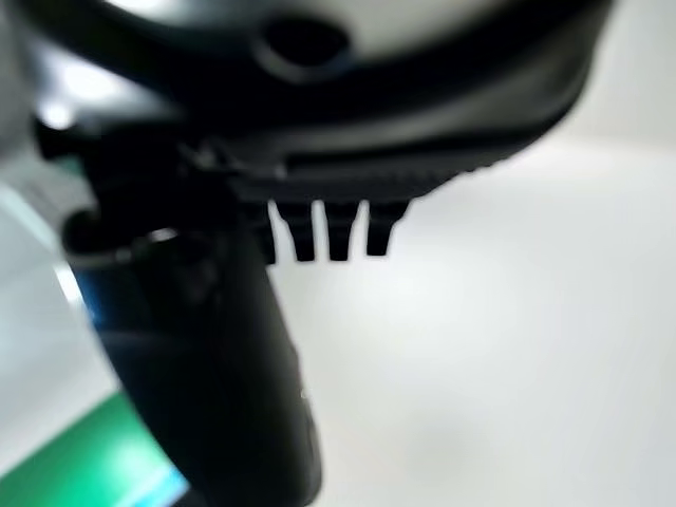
**So how far away from us is point <274, 431> in this picture in centimeters? Number only.**
6.9

**Please tell me the depth of point <404, 195> as seen from the camera. Use centimeters. Number only.**
8.0

**Say whether point <250, 394> is located less than 10 cm from the camera that shot this.**
Yes

**Are the camera and point <267, 392> separated by more than 4.8 cm?**
Yes

**Please estimate how far point <225, 235> lies from point <250, 394>. Use centimeters. Number only.**
3.3

**What depth would a depth sensor at the camera report for point <225, 235> in centimeters? Number only.**
5.8

